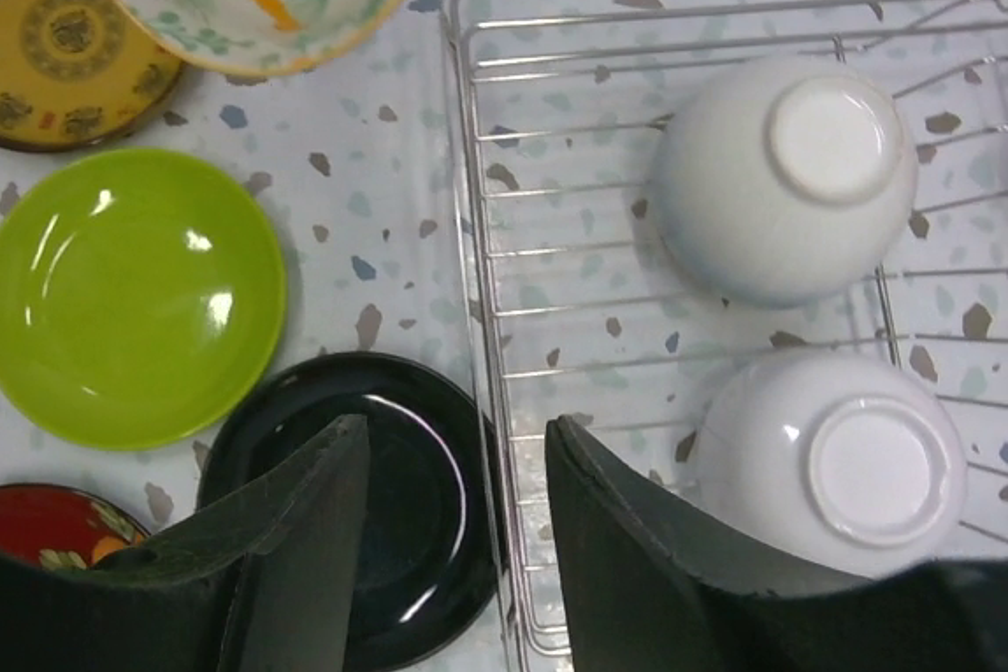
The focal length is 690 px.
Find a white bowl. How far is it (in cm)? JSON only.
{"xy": [784, 179], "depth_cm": 27.7}
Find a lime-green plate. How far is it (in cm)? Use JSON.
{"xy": [132, 302], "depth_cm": 34.9}
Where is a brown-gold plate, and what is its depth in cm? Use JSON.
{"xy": [27, 57], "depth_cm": 36.5}
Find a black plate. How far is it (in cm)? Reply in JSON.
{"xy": [429, 571], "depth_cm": 33.2}
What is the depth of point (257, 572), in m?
0.073
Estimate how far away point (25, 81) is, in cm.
36.4
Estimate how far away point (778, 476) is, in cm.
28.0
